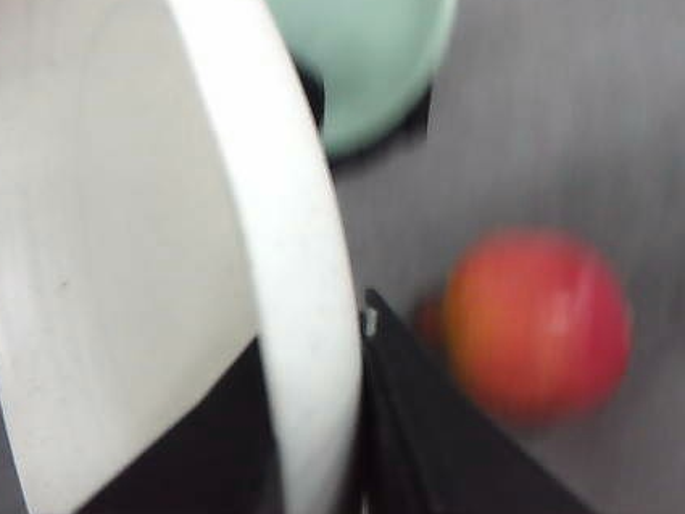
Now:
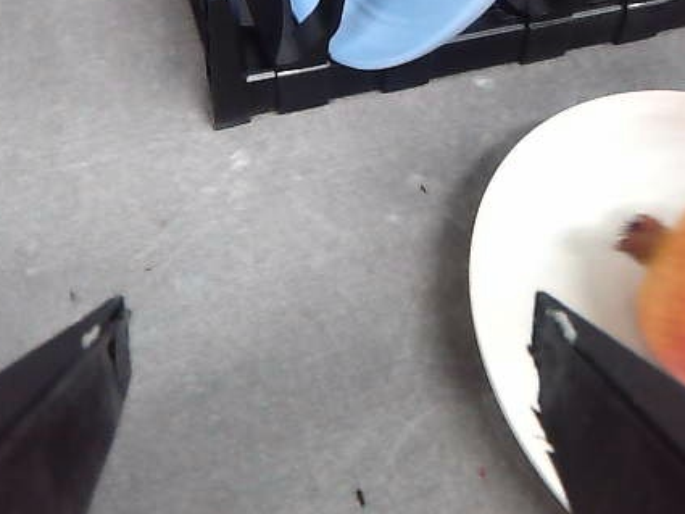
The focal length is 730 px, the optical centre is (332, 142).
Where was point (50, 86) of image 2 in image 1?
out of view
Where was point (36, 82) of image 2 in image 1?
out of view
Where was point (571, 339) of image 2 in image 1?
on the gripper
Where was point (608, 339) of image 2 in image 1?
on the gripper
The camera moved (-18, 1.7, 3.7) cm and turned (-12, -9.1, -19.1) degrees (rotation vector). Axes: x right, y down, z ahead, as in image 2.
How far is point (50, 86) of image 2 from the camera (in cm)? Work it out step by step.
Same point in image 1: out of view, so can't triangulate
Estimated depth ~ 32.7 cm
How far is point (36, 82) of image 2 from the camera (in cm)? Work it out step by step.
Same point in image 1: out of view, so can't triangulate
Estimated depth ~ 32.8 cm
